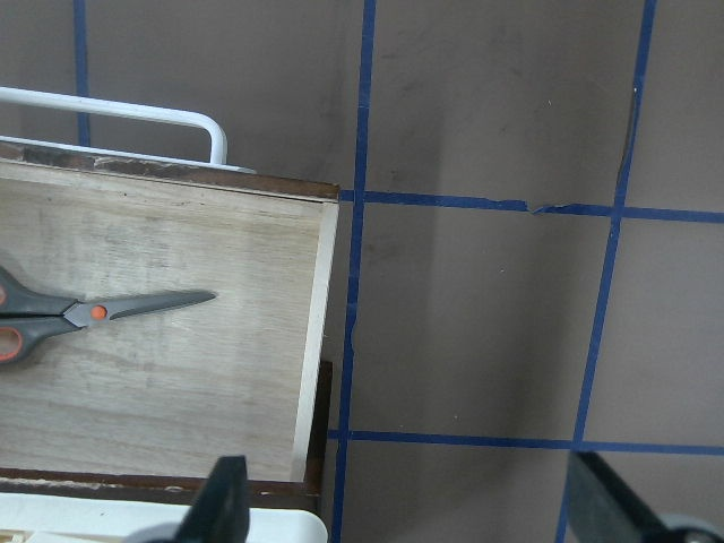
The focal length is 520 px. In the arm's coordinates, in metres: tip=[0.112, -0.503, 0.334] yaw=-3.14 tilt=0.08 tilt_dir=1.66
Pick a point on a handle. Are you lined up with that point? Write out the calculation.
Handle: pixel (24, 96)
Going straight down, the gripper lands at: (375, 274)
Offset right in the picture ≈ -0.218 m
Offset up in the picture ≈ 0.139 m
Picture right, in the arm's axes = (cos(yaw), sin(yaw)) = (cos(-3.14), sin(-3.14)) = (-1.000, -0.002)
Picture up, in the arm's axes = (-sin(yaw), cos(yaw)) = (0.002, -1.000)
Move = offset right × picture right + offset up × picture up = -0.218 × (-1.000, -0.002) + 0.139 × (0.002, -1.000) = (0.218, -0.139) m
Target = tip + move = (0.112, -0.503) + (0.218, -0.139) = (0.330, -0.642) m
Distance to move = √(0.218² + (-0.139)²) = 0.259 m
Lined up (within 0.02 m)? 0.259 ≥ 0.02, so no
